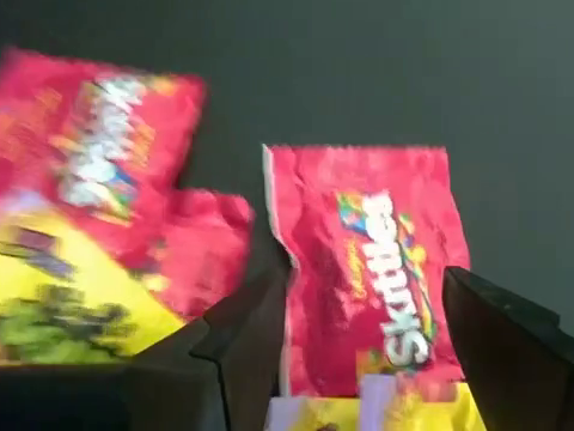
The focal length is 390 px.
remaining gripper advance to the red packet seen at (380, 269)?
1.9 centimeters.
